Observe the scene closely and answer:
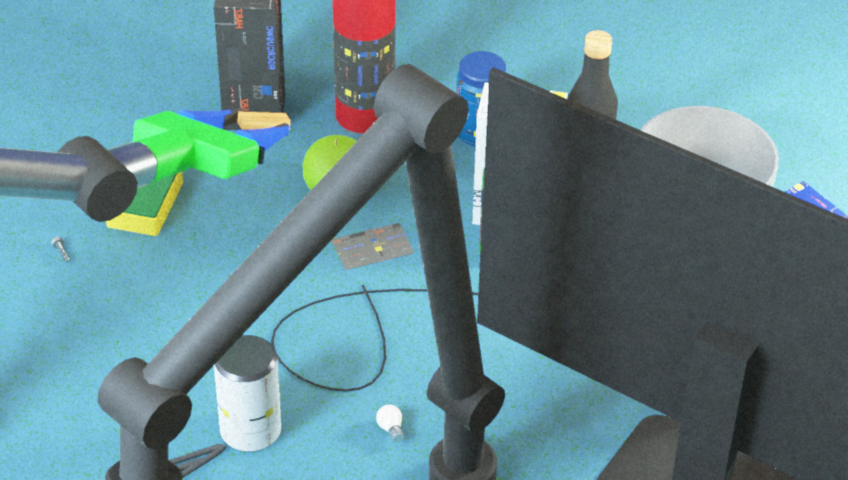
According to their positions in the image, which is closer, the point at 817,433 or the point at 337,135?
the point at 817,433

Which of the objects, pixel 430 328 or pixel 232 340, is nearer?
pixel 232 340

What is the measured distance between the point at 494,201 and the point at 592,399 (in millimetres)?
330

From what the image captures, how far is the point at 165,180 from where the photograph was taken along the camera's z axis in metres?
2.393

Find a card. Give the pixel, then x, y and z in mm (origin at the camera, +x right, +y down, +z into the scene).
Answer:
[372,246], at (-61, 8, 2369)

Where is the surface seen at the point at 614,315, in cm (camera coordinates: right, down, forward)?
(19.0, 7.5, 198.6)

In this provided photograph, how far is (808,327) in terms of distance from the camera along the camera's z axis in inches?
72.43

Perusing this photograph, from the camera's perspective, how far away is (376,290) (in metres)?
2.315

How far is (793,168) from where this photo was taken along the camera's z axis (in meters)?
2.476

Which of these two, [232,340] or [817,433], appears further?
[817,433]

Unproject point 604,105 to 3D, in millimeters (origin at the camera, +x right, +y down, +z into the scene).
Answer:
(211, -157, 2327)

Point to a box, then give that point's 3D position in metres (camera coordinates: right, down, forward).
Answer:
(250, 56), at (-0.211, -0.223, 2.425)

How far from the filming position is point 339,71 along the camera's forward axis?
2.458 meters

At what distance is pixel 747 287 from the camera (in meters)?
1.853

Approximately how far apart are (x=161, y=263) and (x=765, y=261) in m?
0.813

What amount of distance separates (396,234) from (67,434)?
47.1 cm

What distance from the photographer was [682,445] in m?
2.006

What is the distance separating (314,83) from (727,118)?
0.538 metres

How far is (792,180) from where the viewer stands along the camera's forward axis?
96.88 inches
